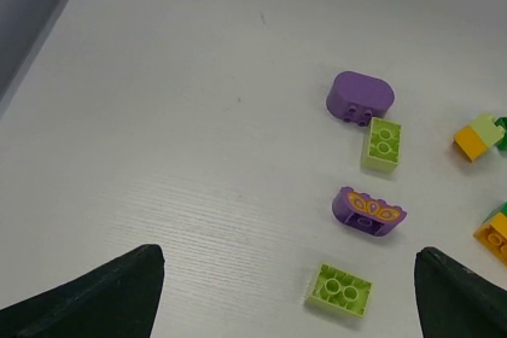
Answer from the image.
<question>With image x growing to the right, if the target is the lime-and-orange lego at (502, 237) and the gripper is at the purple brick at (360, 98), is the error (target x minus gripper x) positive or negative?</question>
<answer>positive</answer>
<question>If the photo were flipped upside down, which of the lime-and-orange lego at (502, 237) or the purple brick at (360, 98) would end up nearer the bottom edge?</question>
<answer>the purple brick</answer>
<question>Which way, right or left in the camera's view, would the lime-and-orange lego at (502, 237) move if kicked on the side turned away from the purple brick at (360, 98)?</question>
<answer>left</answer>
